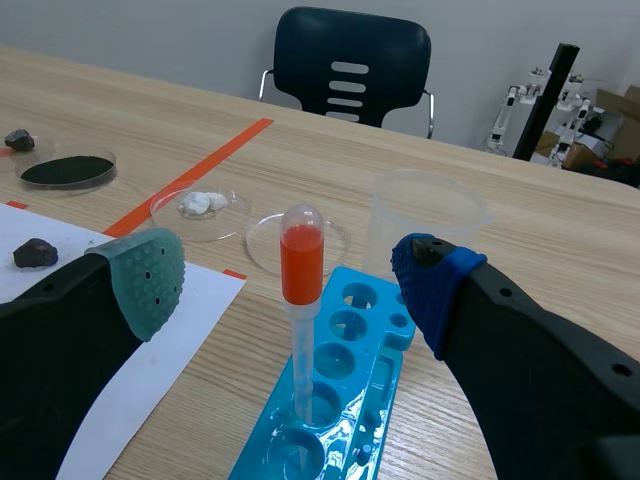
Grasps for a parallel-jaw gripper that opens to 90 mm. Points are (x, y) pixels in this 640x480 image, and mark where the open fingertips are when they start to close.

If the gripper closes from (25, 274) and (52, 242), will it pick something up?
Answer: Yes

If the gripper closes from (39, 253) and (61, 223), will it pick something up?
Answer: No

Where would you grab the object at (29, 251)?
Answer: [[25, 277], [53, 240]]

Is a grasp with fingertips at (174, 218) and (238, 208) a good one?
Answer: No

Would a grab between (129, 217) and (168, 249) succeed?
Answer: No

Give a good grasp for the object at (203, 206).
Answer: [[183, 194], [220, 218]]

